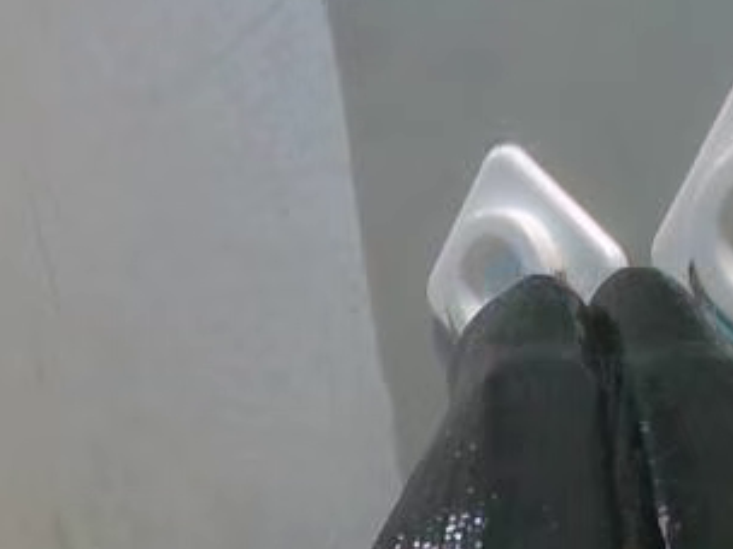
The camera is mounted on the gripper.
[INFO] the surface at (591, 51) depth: 165 millimetres.
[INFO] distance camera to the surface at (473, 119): 193 millimetres.
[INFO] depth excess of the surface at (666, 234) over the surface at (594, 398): 76 millimetres.
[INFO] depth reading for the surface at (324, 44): 239 millimetres.
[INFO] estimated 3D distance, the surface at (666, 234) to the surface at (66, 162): 284 millimetres.
